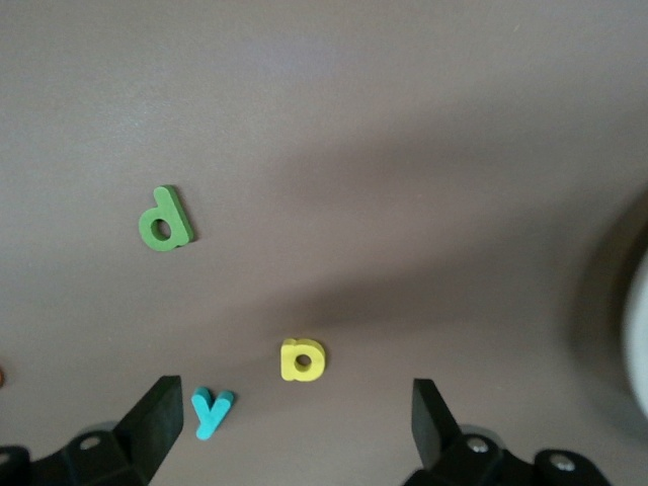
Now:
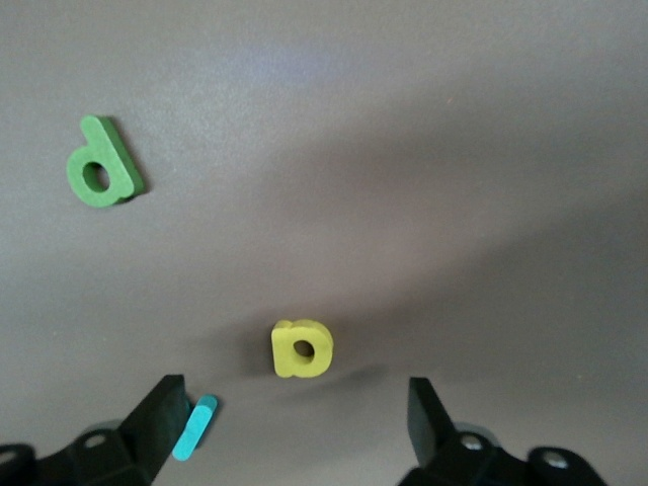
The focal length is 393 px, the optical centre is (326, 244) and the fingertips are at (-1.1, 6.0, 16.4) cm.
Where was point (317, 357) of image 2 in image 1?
[313, 367]
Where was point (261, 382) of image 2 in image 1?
[271, 381]
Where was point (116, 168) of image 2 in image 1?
[177, 224]
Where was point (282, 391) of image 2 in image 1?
[287, 388]
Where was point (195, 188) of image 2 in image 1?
[232, 239]
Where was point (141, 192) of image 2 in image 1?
[191, 241]
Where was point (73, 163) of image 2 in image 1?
[144, 219]
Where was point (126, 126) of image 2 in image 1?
[185, 193]
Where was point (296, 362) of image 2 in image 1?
[297, 370]
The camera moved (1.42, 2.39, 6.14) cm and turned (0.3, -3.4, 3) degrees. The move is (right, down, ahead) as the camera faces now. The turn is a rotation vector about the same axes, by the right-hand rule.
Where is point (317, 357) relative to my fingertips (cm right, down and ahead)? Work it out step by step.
In image 1: (313, 367)
Lens distortion: small
Corrected for the turn = (313, 367) rotated by (-0.3, 3.4, -3) degrees = (343, 369)
Parallax in x = 343 - 317 = 26 px
Pixels from centre = 343 - 326 = 17 px
Depth = (focal length × move right - pixels from centre × move ahead) / parallax = (393 × 1.42 - 17 × 6.14) / 26 = (558.06 - 104.38) / 26 = 453.68 / 26 = 17.4 cm
Right of the camera = (x - centre x) × depth / focal length = (317 - 326) × 17.4 / 393 = -0.4 cm
Down from the camera = (y - centre y) × depth / focal length = (357 - 244) × 17.4 / 393 = 5.0 cm
Offset = (right, down, depth) - fingertips = (-0.4, 5.0, 17.4) - (-1.1, 6.0, 16.4) = (0.7, -1.0, 1.0) cm
Would closing now pinch that exact spot? maybe
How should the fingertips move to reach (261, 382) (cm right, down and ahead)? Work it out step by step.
In image 1: (271, 381)
Lens distortion: small
Corrected for the turn = (271, 381) rotated by (-0.3, 3.4, -3) degrees = (302, 385)
Parallax in x = 302 - 261 = 41 px
Pixels from centre = 302 - 326 = -24 px
Depth = (focal length × move right - pixels from centre × move ahead) / parallax = (393 × 1.42 - (-24) × 6.14) / 41 = (558.06 - (-147.36)) / 41 = 705.42 / 41 = 17.2 cm
Right of the camera = (x - centre x) × depth / focal length = (261 - 326) × 17.2 / 393 = -2.8 cm
Down from the camera = (y - centre y) × depth / focal length = (382 - 244) × 17.2 / 393 = 6.0 cm
Offset = (right, down, depth) - fingertips = (-2.8, 6.0, 17.2) - (-1.1, 6.0, 16.4) = (-1.7, 0.0, 0.8) cm
Would closing now pinch that exact spot? maybe
